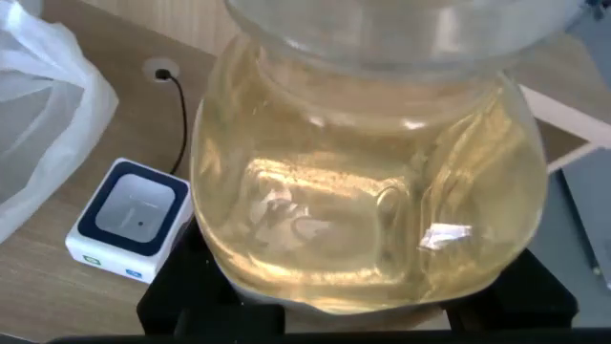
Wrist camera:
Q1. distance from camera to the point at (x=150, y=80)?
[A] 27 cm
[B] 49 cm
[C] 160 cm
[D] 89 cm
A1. [B] 49 cm

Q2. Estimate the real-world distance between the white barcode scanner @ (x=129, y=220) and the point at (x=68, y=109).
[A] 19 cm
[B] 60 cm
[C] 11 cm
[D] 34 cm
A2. [A] 19 cm

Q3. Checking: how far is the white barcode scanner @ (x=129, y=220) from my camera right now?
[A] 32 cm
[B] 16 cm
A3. [A] 32 cm

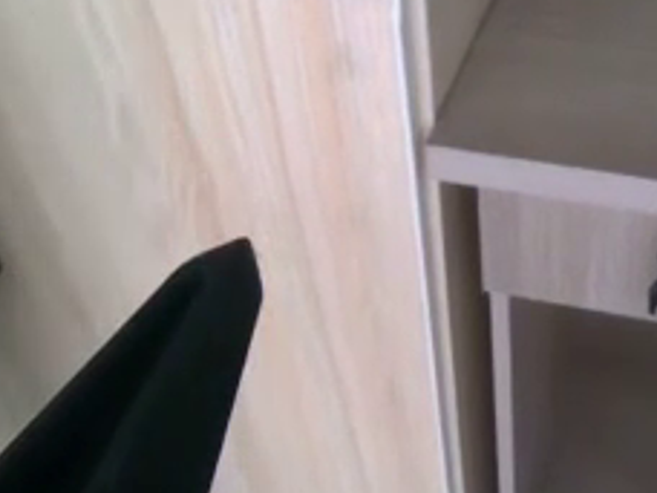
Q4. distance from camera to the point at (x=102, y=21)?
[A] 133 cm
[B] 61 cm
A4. [B] 61 cm

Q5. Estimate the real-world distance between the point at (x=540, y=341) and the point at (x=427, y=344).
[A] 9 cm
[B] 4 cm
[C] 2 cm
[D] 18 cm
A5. [D] 18 cm

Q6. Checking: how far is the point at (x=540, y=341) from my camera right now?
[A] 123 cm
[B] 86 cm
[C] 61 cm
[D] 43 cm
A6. [B] 86 cm

